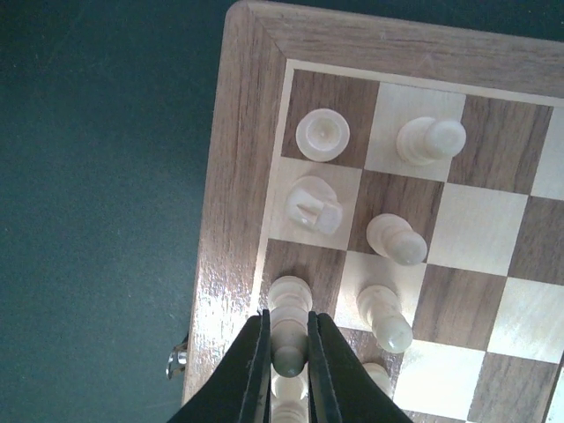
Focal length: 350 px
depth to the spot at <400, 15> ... 0.138 m
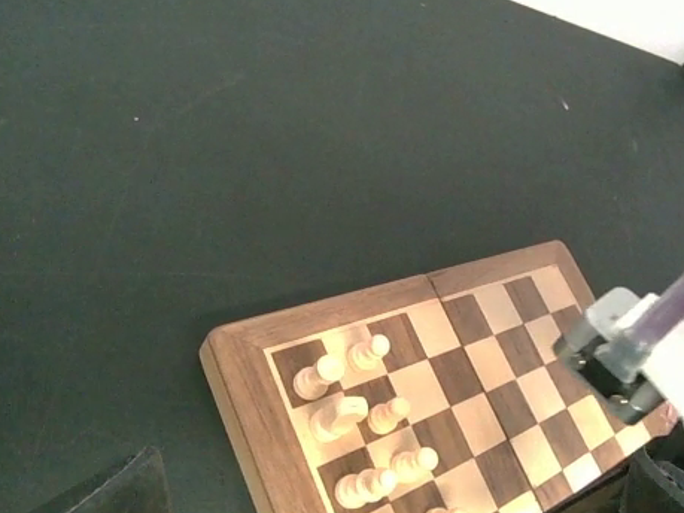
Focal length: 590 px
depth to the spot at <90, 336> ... 0.294 m
